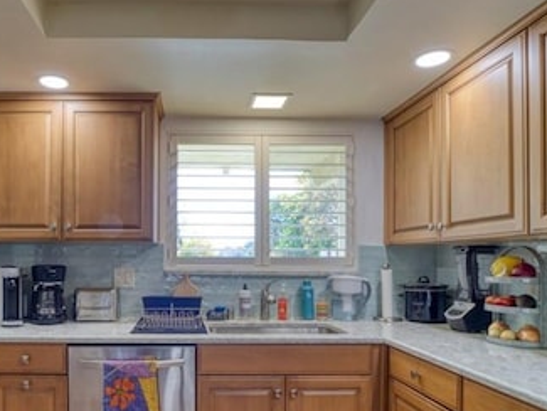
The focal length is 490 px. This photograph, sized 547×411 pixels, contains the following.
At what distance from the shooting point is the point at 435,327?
276cm

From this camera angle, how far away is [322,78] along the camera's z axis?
2.49 m

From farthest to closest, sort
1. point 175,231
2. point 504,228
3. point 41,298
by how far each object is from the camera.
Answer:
1. point 175,231
2. point 41,298
3. point 504,228

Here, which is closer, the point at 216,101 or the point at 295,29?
the point at 295,29

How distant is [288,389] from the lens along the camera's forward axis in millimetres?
2280

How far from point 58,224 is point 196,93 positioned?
1.02 m

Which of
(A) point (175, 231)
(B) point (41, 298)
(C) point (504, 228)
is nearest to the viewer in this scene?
(C) point (504, 228)

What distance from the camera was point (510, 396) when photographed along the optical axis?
4.94 feet

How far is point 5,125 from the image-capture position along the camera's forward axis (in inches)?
97.4

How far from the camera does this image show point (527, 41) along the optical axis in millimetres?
1992

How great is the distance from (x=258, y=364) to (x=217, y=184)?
1191 millimetres

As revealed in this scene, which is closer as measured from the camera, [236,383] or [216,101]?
[236,383]

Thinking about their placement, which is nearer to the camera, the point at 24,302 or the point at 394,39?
the point at 394,39

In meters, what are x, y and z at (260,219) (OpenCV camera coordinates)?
(-0.10, 0.10, 3.04)

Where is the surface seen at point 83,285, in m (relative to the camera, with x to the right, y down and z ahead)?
(-1.15, 0.48, 2.77)

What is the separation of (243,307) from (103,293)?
0.84 metres

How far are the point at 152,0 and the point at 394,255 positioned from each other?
81.1 inches

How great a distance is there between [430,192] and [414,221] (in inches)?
8.2

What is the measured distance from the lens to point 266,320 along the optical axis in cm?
293

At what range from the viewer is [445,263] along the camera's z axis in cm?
313

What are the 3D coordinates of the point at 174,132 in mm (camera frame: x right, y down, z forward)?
(-623, -445, 3006)

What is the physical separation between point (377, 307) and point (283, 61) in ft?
5.33

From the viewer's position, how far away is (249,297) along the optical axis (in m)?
2.94
